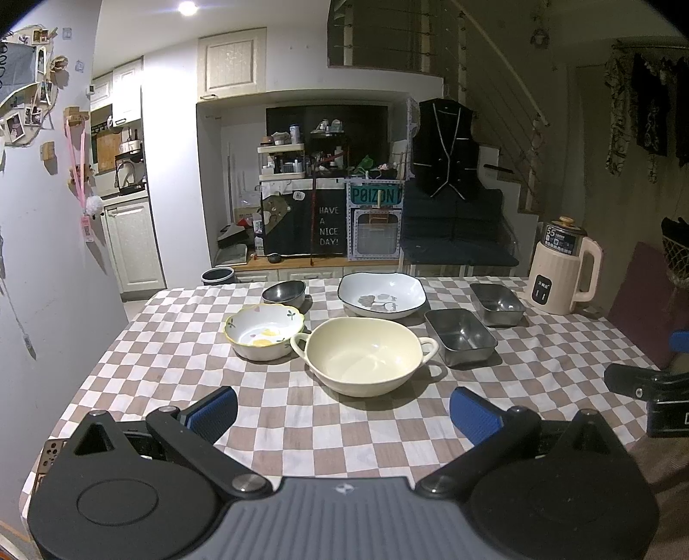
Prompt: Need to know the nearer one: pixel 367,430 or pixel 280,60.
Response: pixel 367,430

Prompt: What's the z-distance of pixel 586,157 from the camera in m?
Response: 2.08 meters

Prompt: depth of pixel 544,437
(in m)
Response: 0.08 meters

